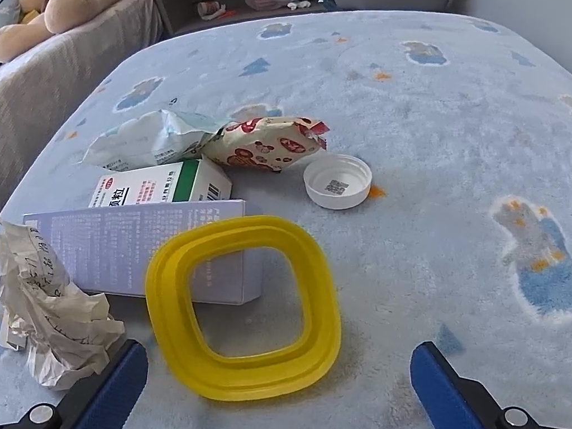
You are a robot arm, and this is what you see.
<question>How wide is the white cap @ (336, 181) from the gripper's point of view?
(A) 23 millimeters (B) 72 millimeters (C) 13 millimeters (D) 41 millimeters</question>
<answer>D</answer>
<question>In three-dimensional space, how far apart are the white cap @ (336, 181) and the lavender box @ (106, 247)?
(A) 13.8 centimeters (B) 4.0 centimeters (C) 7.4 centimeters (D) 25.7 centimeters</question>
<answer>A</answer>
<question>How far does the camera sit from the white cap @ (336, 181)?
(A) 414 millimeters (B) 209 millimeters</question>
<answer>B</answer>
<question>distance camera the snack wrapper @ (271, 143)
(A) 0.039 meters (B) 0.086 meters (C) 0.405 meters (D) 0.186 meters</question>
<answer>D</answer>
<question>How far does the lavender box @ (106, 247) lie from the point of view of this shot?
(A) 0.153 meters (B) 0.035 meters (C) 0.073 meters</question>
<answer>A</answer>
